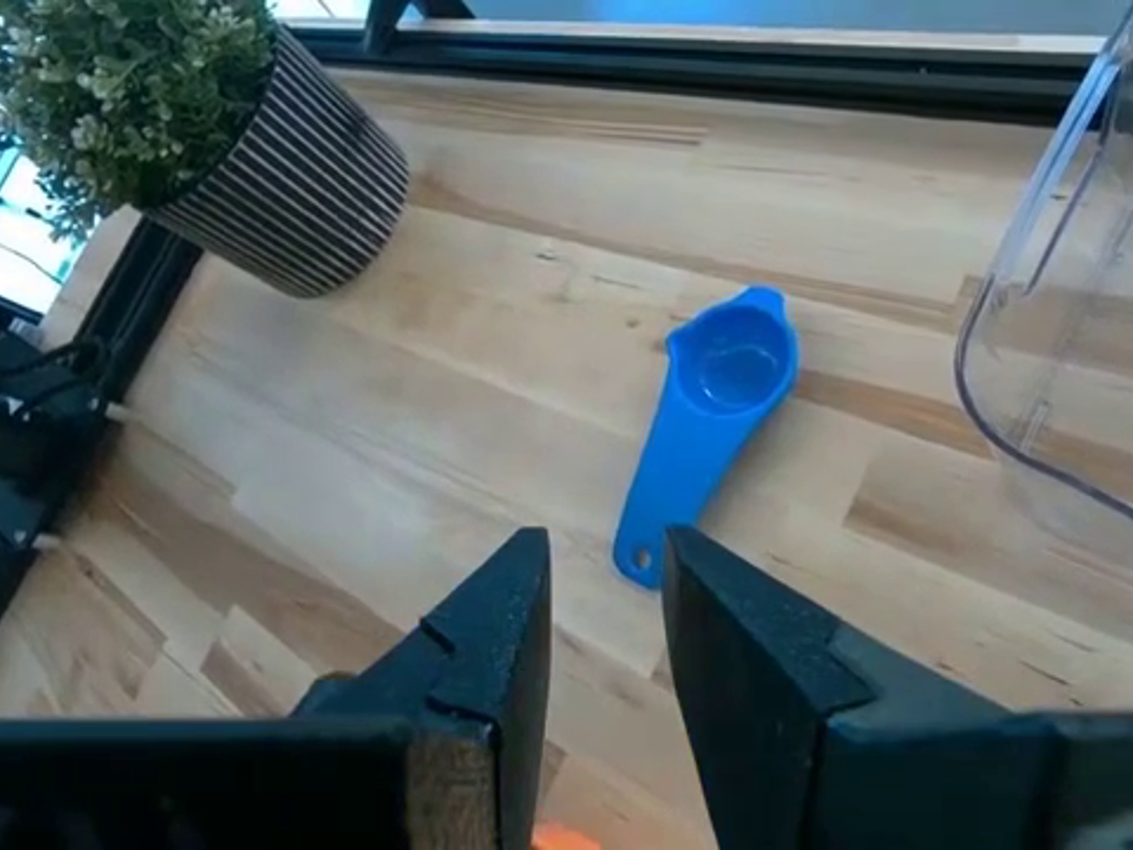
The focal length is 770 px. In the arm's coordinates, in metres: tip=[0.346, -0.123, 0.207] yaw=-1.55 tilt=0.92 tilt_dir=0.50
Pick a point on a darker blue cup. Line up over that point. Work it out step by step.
Darker blue cup: at (718, 388)
Spot straight below the gripper: (877, 686)
Error right in the image ≈ -0.041 m
Error up in the image ≈ 0.125 m
Image right, in the arm's axes = (cos(yaw), sin(yaw)) = (cos(-1.55), sin(-1.55)) = (0.021, -1.000)
Image up, in the arm's axes = (-sin(yaw), cos(yaw)) = (1.000, 0.021)
Move = error right * image right + error up * image up = -0.041 * (0.021, -1.000) + 0.125 * (1.000, 0.021) = (0.124, 0.044) m
Goal = tip + move = (0.346, -0.123) + (0.124, 0.044) = (0.470, -0.079) m
Length of the move = sqrt(0.124^2 + 0.044^2) = 0.132 m
Lined up to begin with (within 0.02 m)? 0.132 >= 0.02, so no
